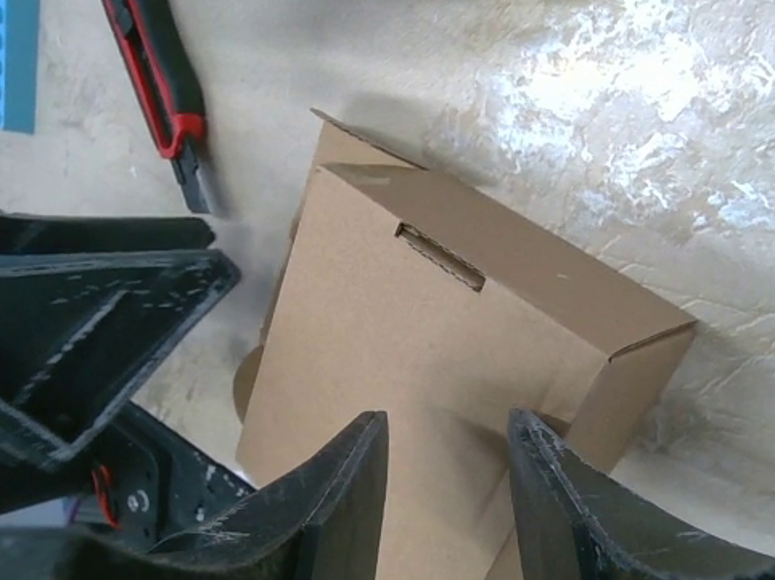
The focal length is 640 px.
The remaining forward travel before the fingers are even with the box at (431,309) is 0.028 m.
